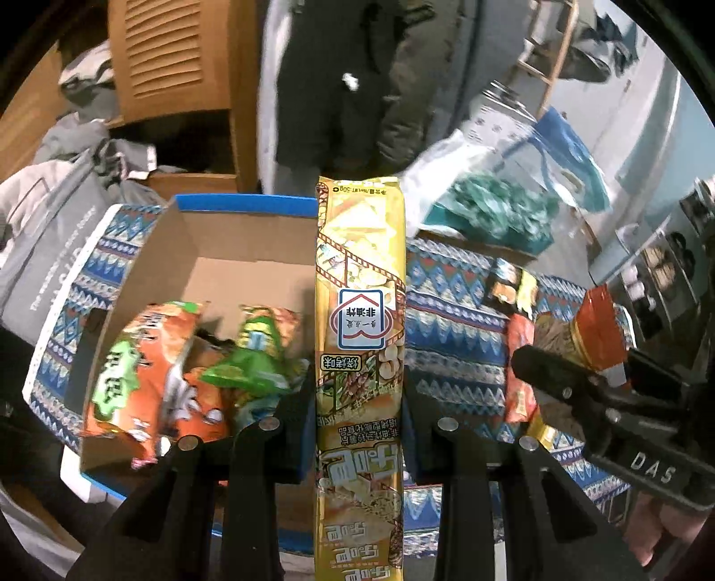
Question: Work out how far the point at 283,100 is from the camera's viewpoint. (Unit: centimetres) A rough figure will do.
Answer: Around 41cm

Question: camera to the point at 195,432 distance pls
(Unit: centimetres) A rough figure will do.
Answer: Around 18cm

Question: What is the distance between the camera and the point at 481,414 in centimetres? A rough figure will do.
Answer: Around 29cm

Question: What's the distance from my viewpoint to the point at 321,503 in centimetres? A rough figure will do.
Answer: Around 9cm

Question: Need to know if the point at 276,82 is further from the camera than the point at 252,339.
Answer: Yes

